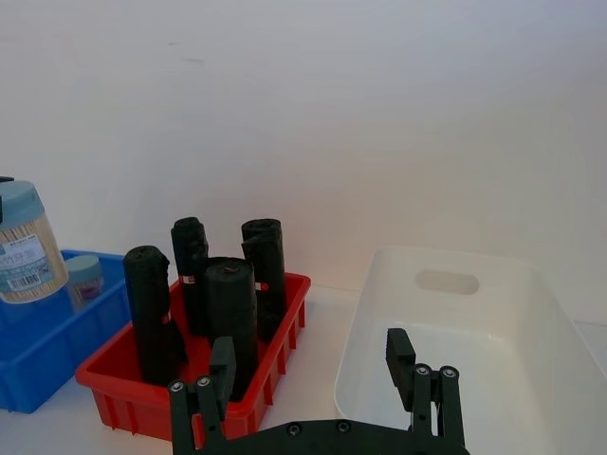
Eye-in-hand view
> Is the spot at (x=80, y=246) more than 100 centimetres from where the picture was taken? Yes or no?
no
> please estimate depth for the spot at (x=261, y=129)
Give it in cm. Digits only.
55.4
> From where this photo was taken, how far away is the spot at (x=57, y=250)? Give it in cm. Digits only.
28.9
